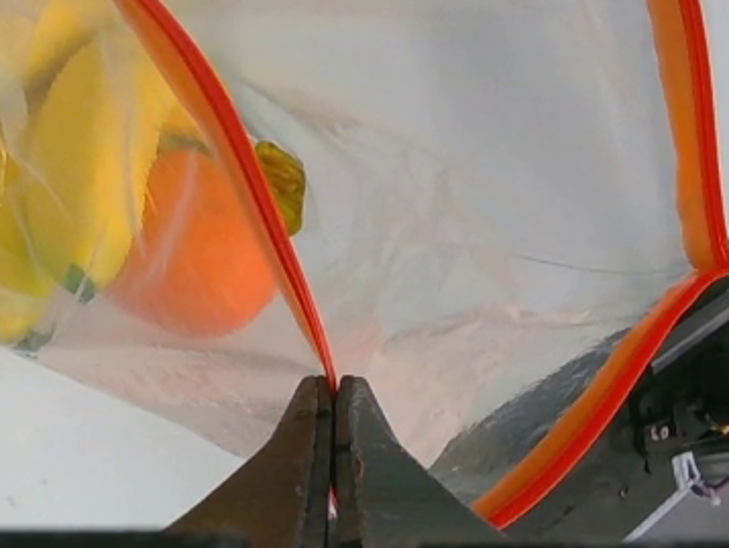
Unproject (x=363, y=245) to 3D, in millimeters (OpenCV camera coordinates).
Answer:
(-1, -15, 424)

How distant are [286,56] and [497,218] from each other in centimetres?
16.8

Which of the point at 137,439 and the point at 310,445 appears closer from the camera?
the point at 310,445

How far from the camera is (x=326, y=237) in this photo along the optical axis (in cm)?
41.0

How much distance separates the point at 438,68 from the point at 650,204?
0.206 metres

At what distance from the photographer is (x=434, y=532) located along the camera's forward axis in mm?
79

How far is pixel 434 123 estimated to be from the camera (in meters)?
0.453

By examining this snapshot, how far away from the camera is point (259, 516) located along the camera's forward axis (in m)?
0.084

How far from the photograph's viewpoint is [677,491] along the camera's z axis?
0.651 metres

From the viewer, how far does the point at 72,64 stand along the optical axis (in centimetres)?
26.4

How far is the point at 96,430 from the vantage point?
357mm

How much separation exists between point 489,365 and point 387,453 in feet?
1.295

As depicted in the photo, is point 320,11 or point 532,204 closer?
point 320,11

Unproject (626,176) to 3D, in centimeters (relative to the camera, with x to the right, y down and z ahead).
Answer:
(17.8, -6.6, 54.8)

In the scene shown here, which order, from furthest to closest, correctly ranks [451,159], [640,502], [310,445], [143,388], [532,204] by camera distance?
[640,502] > [532,204] > [451,159] > [143,388] > [310,445]

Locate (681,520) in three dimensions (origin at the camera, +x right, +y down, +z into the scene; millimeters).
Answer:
(264, 206, 662)

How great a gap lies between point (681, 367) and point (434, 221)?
0.955 ft

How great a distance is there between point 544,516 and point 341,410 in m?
0.469

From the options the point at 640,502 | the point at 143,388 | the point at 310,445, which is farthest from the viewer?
the point at 640,502

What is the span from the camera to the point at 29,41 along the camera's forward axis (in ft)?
0.877

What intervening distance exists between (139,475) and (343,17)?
25.0 centimetres

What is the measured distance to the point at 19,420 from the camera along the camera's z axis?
1.104ft

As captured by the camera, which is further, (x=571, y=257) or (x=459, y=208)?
(x=571, y=257)
